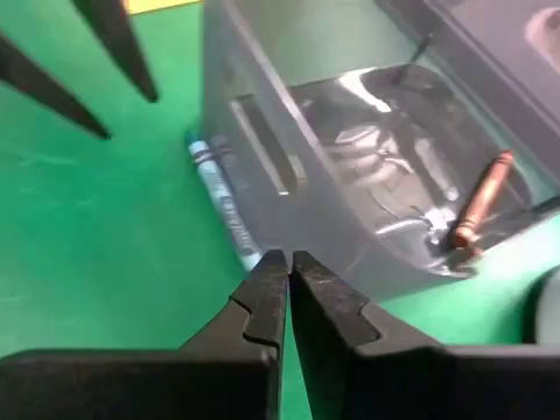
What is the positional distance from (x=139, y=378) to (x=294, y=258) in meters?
0.070

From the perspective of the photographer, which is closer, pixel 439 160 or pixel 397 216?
pixel 397 216

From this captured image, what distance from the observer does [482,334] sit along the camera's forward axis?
185 millimetres

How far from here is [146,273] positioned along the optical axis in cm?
15.3

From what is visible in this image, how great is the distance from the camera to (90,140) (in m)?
0.173

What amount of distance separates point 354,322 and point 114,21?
118 mm

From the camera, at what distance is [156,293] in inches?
5.91

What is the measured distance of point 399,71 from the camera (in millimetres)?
258

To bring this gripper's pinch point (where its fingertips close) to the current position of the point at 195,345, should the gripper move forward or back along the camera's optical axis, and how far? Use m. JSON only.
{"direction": "back", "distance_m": 0.052}

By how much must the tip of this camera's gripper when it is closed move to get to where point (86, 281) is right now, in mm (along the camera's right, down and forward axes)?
(-79, 11, 34)

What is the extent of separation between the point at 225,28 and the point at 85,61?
10.7 cm

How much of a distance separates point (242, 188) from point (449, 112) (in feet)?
0.552

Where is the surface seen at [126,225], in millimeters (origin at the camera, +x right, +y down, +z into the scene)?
(-66, 7, 159)

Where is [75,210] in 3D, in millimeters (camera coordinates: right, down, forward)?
(-87, 0, 156)

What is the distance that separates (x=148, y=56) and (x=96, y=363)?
0.209 metres

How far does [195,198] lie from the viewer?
175 millimetres

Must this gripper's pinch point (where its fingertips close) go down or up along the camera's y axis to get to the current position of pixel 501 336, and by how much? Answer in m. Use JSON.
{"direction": "down", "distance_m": 0.043}

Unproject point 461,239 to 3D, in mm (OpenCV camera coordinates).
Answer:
(92, 15, 199)

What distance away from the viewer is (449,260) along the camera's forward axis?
19.8 cm

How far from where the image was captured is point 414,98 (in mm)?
253

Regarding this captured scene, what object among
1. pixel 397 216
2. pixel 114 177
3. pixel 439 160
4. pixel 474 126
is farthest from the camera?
pixel 474 126

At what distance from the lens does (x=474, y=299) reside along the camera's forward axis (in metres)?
0.193

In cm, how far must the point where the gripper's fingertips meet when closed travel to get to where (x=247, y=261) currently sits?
5.5

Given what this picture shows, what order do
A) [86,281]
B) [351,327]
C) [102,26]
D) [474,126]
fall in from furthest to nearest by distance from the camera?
[474,126], [86,281], [102,26], [351,327]

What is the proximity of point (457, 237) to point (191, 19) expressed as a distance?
20.0 centimetres

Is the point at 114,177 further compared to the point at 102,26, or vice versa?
the point at 114,177

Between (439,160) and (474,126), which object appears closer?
(439,160)
